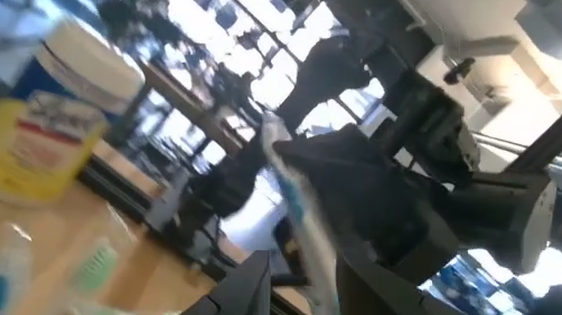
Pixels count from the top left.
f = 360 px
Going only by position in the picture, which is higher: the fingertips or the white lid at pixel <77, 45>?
The white lid at pixel <77, 45>.
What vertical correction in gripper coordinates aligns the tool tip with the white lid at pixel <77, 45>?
75 mm up.
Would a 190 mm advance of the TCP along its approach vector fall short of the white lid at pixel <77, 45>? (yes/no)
Yes.
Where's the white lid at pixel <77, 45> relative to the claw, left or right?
left
